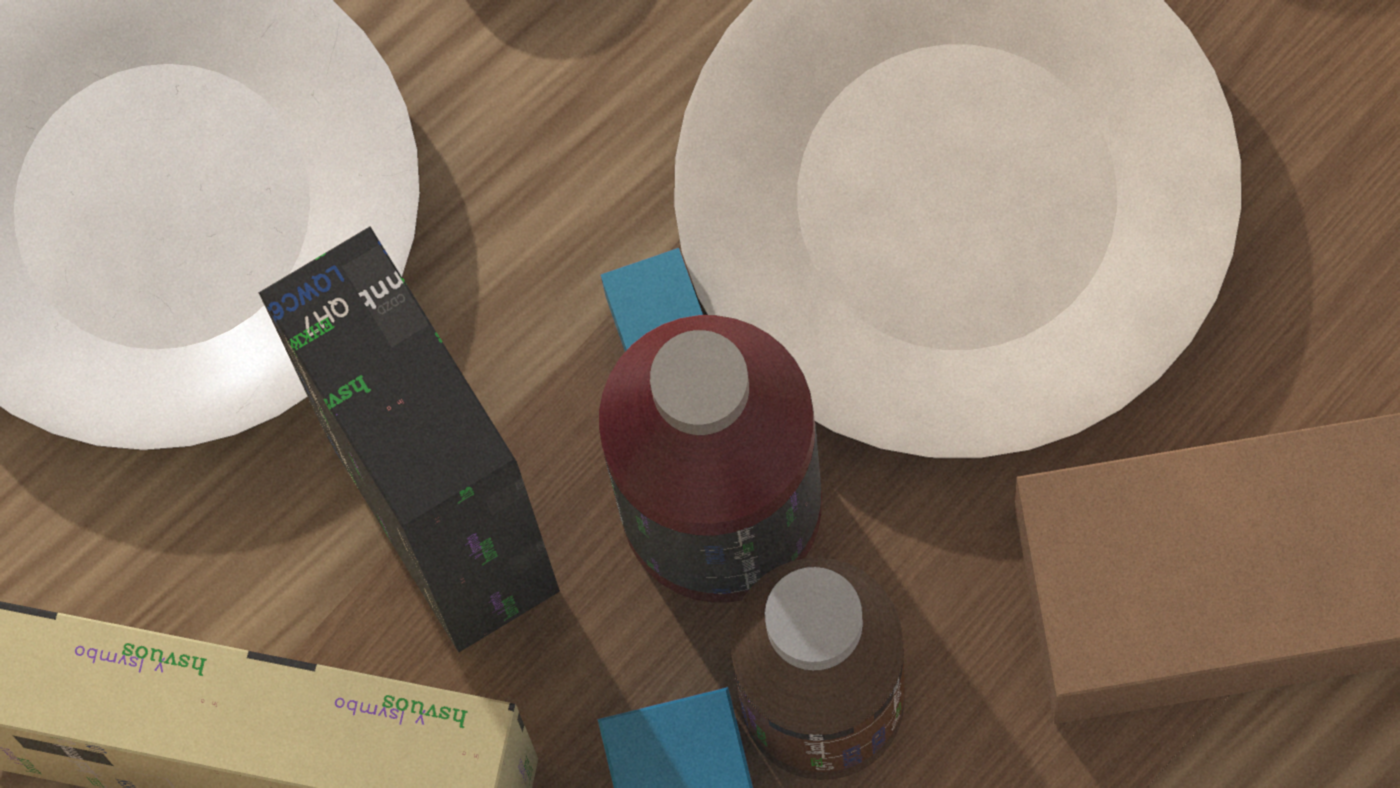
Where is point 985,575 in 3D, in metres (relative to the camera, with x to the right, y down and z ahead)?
(0.096, 0.061, 1.711)

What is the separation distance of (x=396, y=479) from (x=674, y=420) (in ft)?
0.290

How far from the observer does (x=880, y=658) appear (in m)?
1.599

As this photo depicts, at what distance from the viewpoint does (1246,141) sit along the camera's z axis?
1.745m

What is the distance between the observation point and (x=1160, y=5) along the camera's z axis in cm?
173.9

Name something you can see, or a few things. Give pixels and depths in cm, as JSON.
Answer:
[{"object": "block", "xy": [649, 295], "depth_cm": 171.2}, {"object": "plate", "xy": [961, 208], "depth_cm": 173.9}]

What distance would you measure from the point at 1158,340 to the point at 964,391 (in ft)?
0.222

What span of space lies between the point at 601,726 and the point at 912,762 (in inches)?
4.35

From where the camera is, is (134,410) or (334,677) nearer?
(334,677)

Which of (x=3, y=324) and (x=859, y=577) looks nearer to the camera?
(x=859, y=577)

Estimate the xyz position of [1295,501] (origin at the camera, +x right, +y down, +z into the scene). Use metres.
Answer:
(0.195, 0.035, 1.664)

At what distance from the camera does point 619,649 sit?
1710 mm

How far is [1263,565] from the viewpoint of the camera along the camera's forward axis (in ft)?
5.443

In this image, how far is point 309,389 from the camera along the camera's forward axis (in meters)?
1.617

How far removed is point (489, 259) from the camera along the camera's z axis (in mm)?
1749

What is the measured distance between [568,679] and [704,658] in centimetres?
4.6

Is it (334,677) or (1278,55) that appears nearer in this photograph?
(334,677)

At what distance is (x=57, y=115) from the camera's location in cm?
176.5
